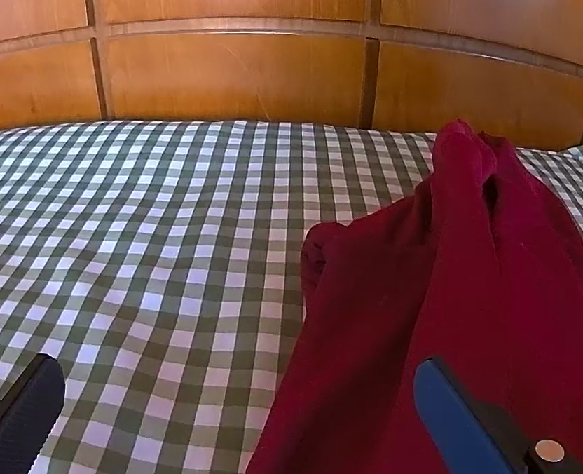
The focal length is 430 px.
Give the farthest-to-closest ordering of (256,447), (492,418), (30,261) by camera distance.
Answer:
1. (30,261)
2. (256,447)
3. (492,418)

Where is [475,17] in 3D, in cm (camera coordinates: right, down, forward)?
(26.7, -30.6, 51.8)

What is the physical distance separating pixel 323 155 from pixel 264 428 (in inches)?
13.49

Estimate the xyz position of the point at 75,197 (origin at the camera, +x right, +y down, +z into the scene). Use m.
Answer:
(-0.224, -0.042, 0.411)

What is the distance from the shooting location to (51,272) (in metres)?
0.315

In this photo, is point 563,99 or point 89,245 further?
point 563,99

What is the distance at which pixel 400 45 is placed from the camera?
21.70 inches

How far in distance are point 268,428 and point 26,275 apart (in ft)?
0.790

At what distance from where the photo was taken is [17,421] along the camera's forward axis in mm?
71

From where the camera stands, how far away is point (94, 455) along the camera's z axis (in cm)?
19.4

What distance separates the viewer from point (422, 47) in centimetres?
55.0

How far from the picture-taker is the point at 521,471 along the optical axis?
63 millimetres

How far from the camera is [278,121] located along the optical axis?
61.7 centimetres

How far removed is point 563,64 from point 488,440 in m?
0.681

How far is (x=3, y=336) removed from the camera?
25.6 cm

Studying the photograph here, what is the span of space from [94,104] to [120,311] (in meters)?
0.441

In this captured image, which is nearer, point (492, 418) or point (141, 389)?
point (492, 418)

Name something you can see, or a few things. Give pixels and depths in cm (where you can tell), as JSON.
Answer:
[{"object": "green-and-white checked sheet", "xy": [30, 249], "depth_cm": 33.7}, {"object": "dark red fleece garment", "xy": [485, 322]}]
